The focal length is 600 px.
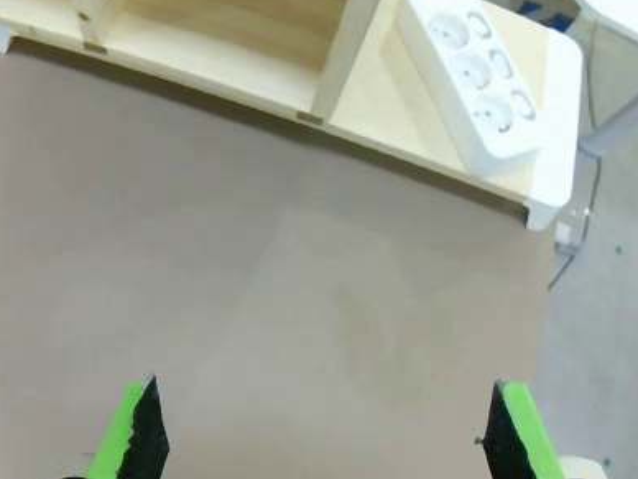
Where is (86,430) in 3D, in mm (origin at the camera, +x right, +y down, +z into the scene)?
(-184, 153, 436)

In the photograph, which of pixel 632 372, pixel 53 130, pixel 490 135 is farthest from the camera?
pixel 632 372

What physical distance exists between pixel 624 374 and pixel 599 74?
99.6cm

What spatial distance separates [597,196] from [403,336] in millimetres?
1405

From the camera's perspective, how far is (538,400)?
57.34 inches

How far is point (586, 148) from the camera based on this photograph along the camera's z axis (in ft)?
3.74

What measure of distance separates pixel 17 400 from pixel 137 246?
6.50 inches

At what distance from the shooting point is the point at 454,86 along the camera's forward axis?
1.554 feet

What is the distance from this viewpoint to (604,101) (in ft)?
5.93

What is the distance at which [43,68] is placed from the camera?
20.12 inches

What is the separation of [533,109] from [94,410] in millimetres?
440

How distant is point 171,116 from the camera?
20.49 inches

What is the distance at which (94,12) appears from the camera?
413 millimetres

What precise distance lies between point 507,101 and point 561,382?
122.3cm

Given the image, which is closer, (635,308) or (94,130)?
(94,130)

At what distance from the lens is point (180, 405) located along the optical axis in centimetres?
45.5

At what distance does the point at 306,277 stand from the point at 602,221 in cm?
142.5

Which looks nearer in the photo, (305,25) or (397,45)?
(305,25)

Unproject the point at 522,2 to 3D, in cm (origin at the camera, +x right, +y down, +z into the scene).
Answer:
(64.7, -74.5, 171.7)

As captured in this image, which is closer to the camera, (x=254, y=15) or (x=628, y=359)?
(x=254, y=15)

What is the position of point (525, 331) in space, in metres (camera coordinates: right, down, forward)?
(0.189, 0.085, 0.523)

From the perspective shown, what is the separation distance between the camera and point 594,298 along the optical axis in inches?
61.70

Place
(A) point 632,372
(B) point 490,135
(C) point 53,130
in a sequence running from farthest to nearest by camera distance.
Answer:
(A) point 632,372 > (C) point 53,130 > (B) point 490,135
